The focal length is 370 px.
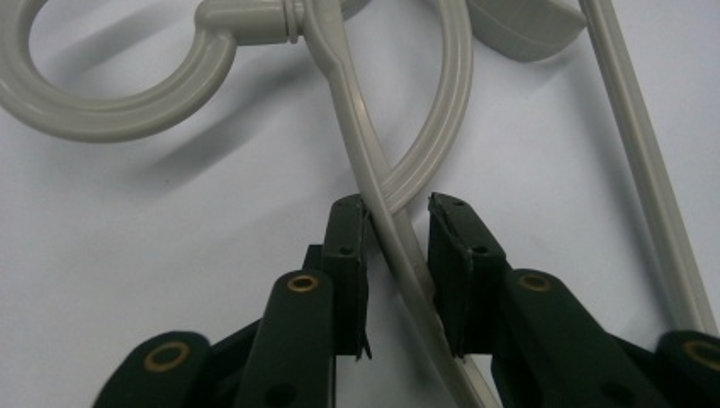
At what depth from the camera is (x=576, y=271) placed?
0.117m

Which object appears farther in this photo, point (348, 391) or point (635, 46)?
point (635, 46)

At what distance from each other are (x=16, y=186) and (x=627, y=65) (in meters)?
0.187

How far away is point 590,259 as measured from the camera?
0.389ft

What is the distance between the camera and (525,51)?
13.4 cm

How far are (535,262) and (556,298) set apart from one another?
0.057m

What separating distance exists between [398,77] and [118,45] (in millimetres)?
96

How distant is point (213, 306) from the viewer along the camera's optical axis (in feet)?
0.338

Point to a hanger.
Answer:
(399, 247)

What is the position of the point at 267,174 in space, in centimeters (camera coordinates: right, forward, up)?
(-2.9, 11.6, 0.9)

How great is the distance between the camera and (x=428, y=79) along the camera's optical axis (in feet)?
0.431

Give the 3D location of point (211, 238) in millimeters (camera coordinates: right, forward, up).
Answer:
(-44, 108, -10)

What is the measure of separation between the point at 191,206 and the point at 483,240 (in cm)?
8.4

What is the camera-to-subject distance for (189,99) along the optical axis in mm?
86

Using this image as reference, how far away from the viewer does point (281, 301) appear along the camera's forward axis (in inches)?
2.47

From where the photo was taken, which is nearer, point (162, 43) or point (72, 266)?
point (72, 266)

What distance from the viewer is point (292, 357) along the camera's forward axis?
2.06 inches

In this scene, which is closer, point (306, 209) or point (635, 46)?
point (306, 209)
